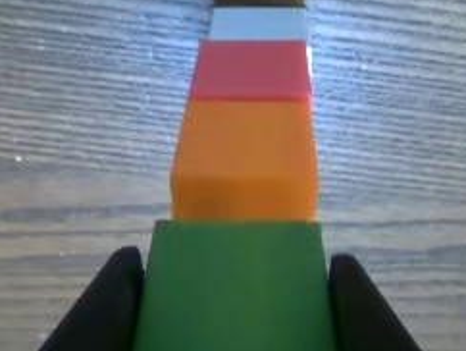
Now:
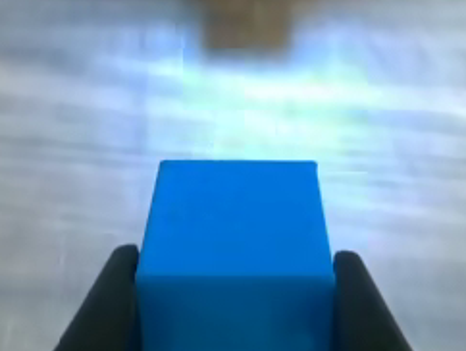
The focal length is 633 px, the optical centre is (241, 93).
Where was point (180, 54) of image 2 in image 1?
out of view
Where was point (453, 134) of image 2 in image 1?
out of view
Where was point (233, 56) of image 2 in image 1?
out of view
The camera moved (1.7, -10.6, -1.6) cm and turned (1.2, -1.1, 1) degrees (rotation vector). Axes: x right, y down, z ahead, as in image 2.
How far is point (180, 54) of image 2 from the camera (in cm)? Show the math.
Match in image 1: out of view, so can't triangulate
Depth by eye ≈ 14.5 cm
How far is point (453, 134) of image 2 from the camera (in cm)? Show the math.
Match in image 1: out of view, so can't triangulate
Depth by eye ≈ 15.1 cm
